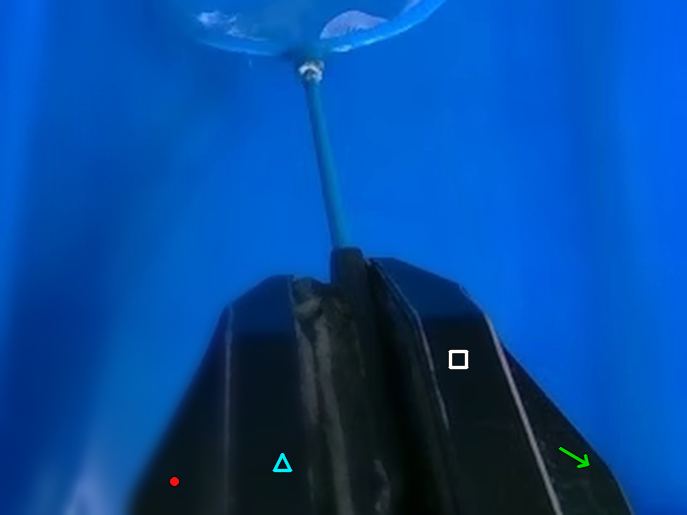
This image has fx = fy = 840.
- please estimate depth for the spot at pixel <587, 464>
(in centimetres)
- 6.5 centimetres
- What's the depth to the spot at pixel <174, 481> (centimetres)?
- 6.1 centimetres
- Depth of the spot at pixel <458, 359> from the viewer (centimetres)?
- 7.0 centimetres
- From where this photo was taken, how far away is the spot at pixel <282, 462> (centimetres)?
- 6.1 centimetres
